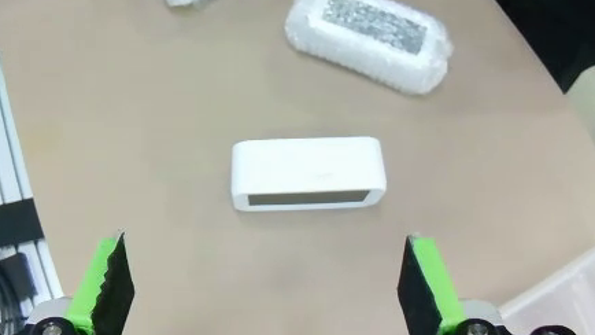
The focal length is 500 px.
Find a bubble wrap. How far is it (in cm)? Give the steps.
Position in the image: (353, 26)
Opposite edges: (294, 4), (447, 65)
Apparent span = sqrt((447 - 294)^2 + (65 - 4)^2) = 165 px
Physical span: about 17.5 cm
Distance from the camera = focal length * physical span / apparent span = 500 * 17.5 / 165 = 53.0 cm
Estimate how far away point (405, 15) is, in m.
0.509
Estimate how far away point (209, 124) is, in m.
0.519
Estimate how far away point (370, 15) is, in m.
0.508
